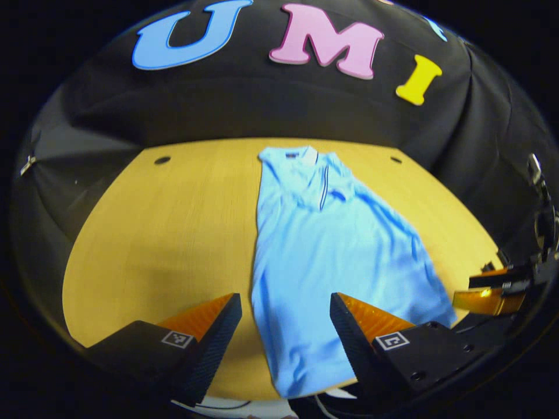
Question: Can you tell me whether the light blue polo shirt at pixel (323, 244) or the spot at pixel (188, 125) is closer to the camera?
Answer: the light blue polo shirt at pixel (323, 244)

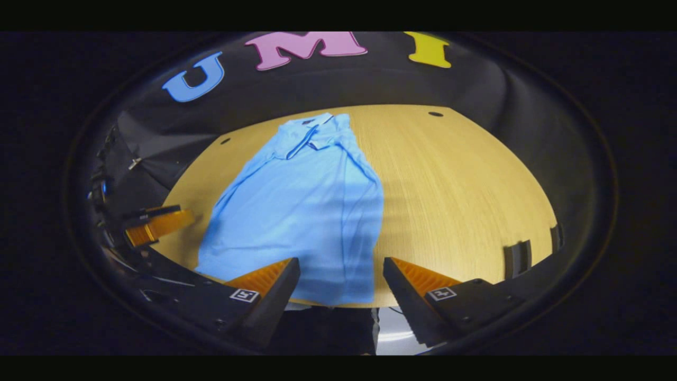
Question: Can you tell me whether the table at pixel (466, 201) or the spot at pixel (245, 220) is closer to the camera?
Answer: the table at pixel (466, 201)

